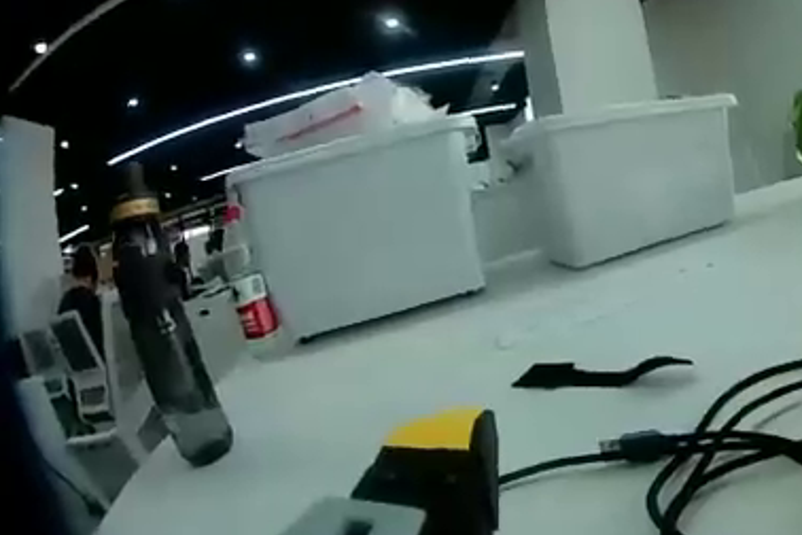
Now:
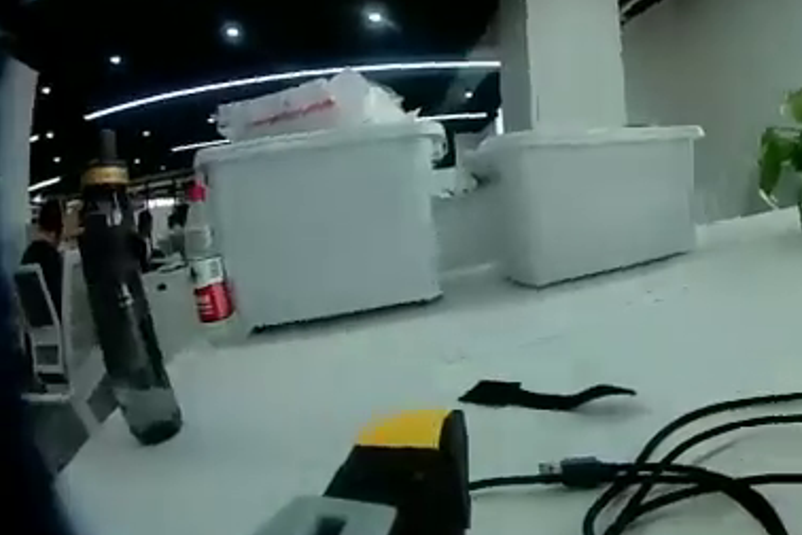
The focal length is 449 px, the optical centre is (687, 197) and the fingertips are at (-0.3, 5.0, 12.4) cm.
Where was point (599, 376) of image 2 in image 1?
[653, 349]
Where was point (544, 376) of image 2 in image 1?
[596, 355]
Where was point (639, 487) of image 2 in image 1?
[701, 456]
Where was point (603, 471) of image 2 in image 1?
[663, 443]
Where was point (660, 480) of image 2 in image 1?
[722, 448]
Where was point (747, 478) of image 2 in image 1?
out of view
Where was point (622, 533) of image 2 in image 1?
[687, 504]
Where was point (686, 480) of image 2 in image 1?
[748, 446]
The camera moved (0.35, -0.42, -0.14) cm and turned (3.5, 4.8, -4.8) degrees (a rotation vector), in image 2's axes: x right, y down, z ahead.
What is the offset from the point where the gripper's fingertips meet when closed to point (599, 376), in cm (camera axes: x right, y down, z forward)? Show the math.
Same point in image 1: (653, 349)
Lens distortion: small
With the camera's turn undone = (653, 349) rotated by (-3.5, -4.8, 4.8) degrees = (599, 377)
Shift in y = 377 - 376 = 1 px, too small to triangulate
Depth: about 31.9 cm
Right of the camera: about -6.7 cm
Down from the camera: about 13.7 cm
From the fingertips = (right, down, depth) - fingertips = (-6.7, 13.7, 31.9) - (-0.3, 5.0, 12.4) = (-6.4, 8.7, 19.5) cm
Between the fingers? no
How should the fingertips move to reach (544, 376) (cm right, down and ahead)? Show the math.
Same point in image 1: (596, 355)
Lens distortion: too large to triangulate
Depth: about 32.1 cm
Right of the camera: about -11.3 cm
Down from the camera: about 14.1 cm
From the fingertips = (right, down, depth) - fingertips = (-11.3, 14.1, 32.1) - (-0.3, 5.0, 12.4) = (-11.0, 9.1, 19.7) cm
Between the fingers? no
